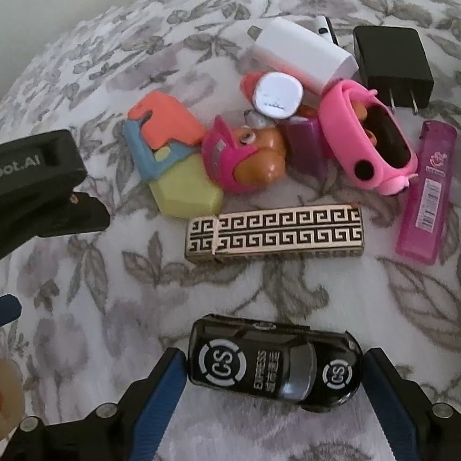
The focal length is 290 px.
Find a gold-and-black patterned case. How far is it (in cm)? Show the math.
Position in the image: (274, 233)
Opposite edges: (185, 237), (363, 228)
Span in pixels = √((363 - 185)² + (237 - 228)²) = 178 px
True span ≈ 8.0 cm
Depth = focal length · true span / span in pixels = 290 · 8.0 / 178 = 13.0 cm
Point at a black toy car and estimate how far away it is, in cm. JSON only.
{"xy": [274, 364], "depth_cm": 10.1}
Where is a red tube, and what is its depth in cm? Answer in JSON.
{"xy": [274, 93], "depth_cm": 10.7}
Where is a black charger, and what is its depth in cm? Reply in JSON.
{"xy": [392, 64], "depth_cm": 12.0}
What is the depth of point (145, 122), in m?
0.155
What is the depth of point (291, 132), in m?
0.118
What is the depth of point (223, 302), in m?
0.140
